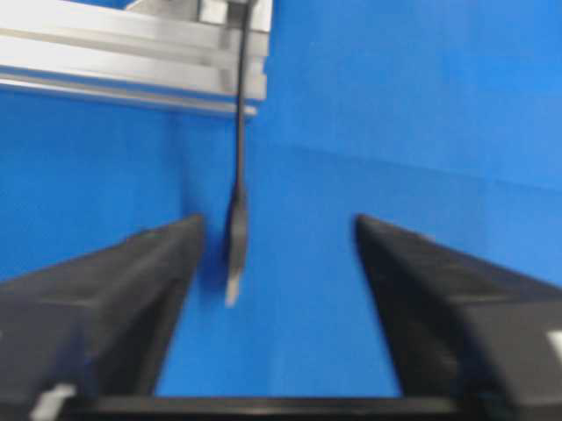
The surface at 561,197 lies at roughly 10.8 in from the camera.
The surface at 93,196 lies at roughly 8.8 in from the camera.
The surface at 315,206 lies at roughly 9.6 in from the camera.
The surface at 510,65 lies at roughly 11.1 in from the camera.
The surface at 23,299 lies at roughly 3.2 in from the camera.
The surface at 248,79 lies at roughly 8.6 in from the camera.
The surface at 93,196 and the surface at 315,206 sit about 3.7 in from each other.
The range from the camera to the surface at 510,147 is 10.7 in.
